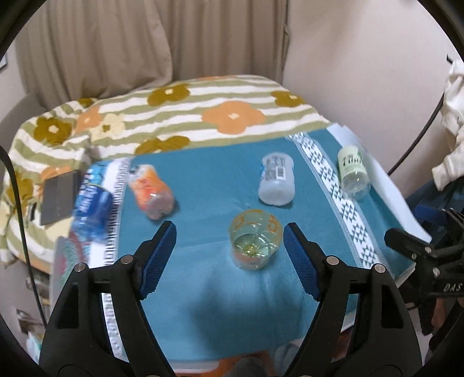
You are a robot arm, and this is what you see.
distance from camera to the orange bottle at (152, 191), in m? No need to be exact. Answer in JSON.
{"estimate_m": 0.25}

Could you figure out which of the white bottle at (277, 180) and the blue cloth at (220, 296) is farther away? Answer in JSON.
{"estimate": "white bottle"}

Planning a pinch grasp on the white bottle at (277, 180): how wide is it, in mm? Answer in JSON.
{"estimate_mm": 54}

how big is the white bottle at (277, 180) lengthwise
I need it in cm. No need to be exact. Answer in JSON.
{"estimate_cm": 9}

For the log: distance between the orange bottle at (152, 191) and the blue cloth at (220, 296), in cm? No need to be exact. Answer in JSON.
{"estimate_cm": 18}

